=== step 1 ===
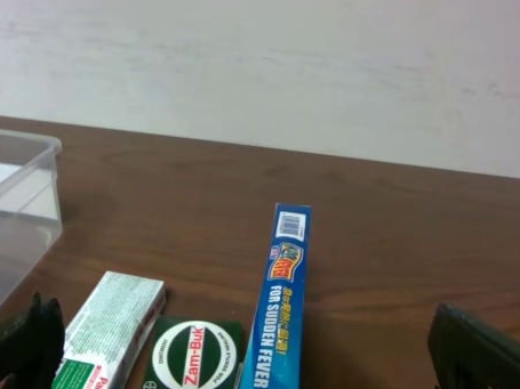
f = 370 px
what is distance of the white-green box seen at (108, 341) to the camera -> Approximately 24.5 centimeters.
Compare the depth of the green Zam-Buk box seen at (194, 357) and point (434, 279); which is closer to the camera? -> The green Zam-Buk box seen at (194, 357).
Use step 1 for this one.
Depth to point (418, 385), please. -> Approximately 27.7 centimeters.
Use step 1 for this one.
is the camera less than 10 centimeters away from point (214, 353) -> Nope.
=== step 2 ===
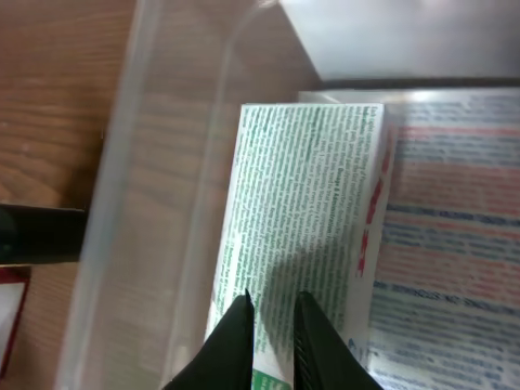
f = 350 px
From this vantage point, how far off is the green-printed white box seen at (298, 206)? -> Approximately 10.7 centimeters.
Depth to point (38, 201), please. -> Approximately 25.8 centimeters.
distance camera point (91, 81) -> Approximately 25.3 centimeters.
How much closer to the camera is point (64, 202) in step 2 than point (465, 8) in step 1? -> 25.8 centimeters.
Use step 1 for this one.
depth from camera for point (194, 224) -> Approximately 41.8 centimeters.
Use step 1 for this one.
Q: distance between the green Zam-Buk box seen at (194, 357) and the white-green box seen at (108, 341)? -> Approximately 6.0 centimeters.
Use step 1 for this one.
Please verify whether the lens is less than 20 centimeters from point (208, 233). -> Nope.
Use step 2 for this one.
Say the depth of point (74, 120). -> Approximately 25.4 centimeters.
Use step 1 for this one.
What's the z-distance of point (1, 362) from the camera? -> Approximately 7.1 centimeters.
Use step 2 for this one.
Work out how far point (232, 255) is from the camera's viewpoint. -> Approximately 11.3 centimeters.
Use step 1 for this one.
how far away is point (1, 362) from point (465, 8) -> Approximately 61.1 centimeters.
